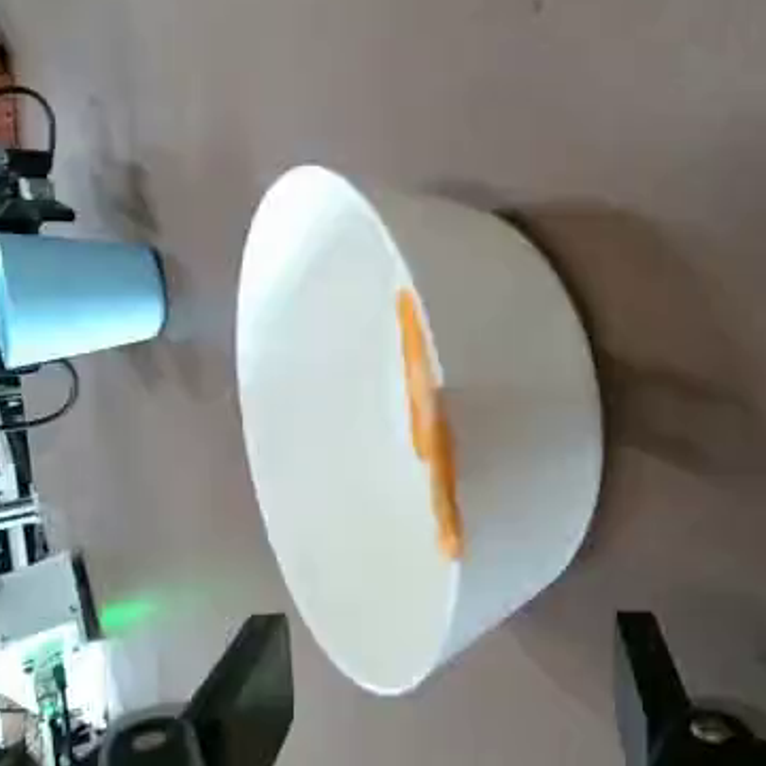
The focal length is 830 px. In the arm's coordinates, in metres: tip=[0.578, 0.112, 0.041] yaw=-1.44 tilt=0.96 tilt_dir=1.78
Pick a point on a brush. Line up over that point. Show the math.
Brush: pixel (430, 420)
Where the gripper would land: (463, 633)
Gap right in the picture ≈ 0.007 m (measured parallel to the ground, though from here the point appears left of the landing spot)
Gap up in the picture ≈ 0.045 m
Picture right, in the arm's axes = (cos(yaw), sin(yaw)) = (cos(-1.44), sin(-1.44)) = (0.130, -0.991)
Picture up, in the arm's axes = (-sin(yaw), cos(yaw)) = (0.991, 0.130)
Move = gap right × picture right + gap up × picture up = 0.007 × (0.130, -0.991) + 0.045 × (0.991, 0.130) = (0.046, -0.001) m
New position = tip + move = (0.578, 0.112) + (0.046, -0.001) = (0.624, 0.111) m
Distance to move = √(0.046² + (-0.001)²) = 0.046 m
Lined up before moving (within 0.02 m)? 0.046 ≥ 0.02, so no
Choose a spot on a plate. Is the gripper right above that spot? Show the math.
Plate: pixel (318, 452)
Where the gripper would land: (463, 633)
Gap right in the picture ≈ -0.091 m
Gap up in the picture ≈ 0.012 m
Picture right, in the arm's axes = (cos(yaw), sin(yaw)) = (cos(-1.44), sin(-1.44)) = (0.130, -0.991)
Picture up, in the arm's axes = (-sin(yaw), cos(yaw)) = (0.991, 0.130)
Move = gap right × picture right + gap up × picture up = -0.091 × (0.130, -0.991) + 0.012 × (0.991, 0.130) = (0.000, 0.092) m
New position = tip + move = (0.578, 0.112) + (0.000, 0.092) = (0.578, 0.204) m
Distance to move = √(0.000² + 0.092²) = 0.092 m
Lined up (within 0.02 m)? 0.092 ≥ 0.02, so no
